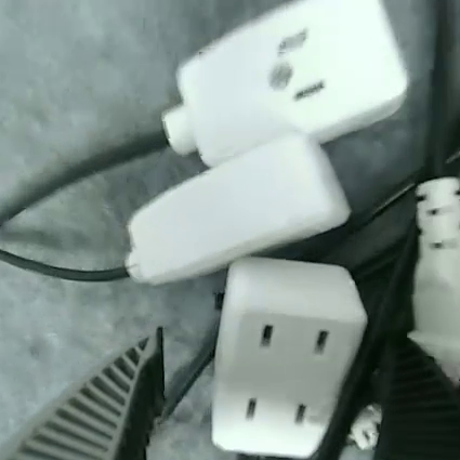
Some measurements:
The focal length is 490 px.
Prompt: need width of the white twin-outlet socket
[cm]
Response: ~3.3 centimetres.

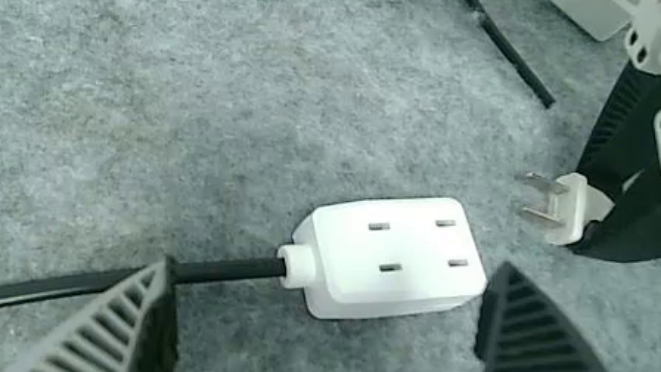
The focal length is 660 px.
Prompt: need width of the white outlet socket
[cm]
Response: ~3.2 centimetres.

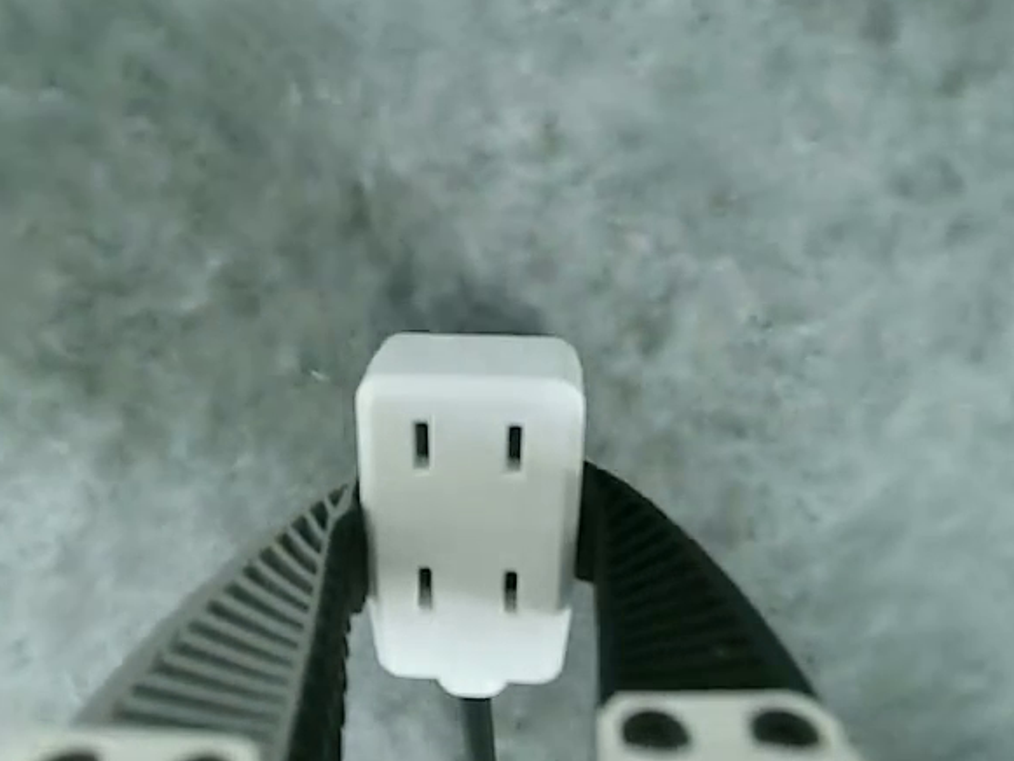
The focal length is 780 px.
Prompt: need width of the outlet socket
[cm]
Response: ~3.0 centimetres.

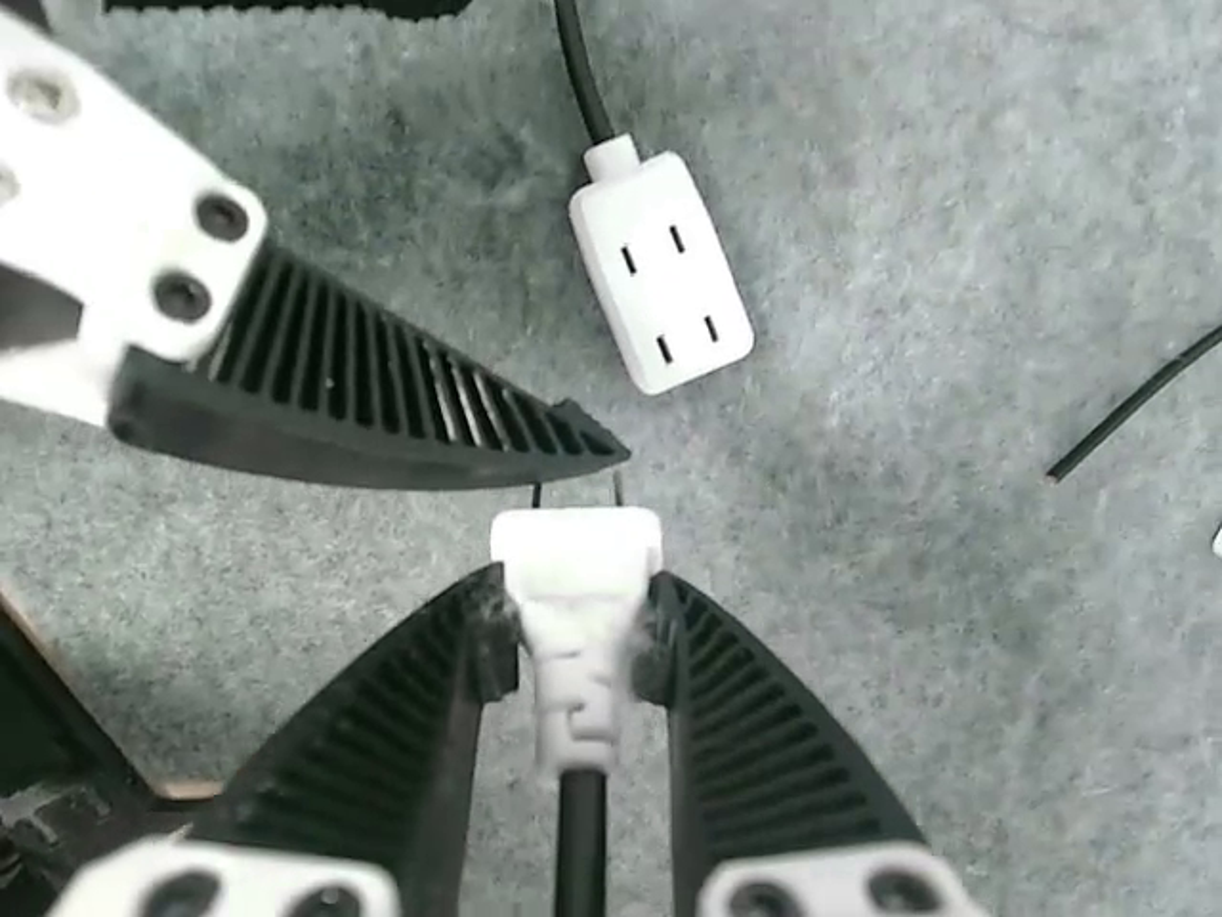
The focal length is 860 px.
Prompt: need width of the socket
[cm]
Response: ~3.0 centimetres.

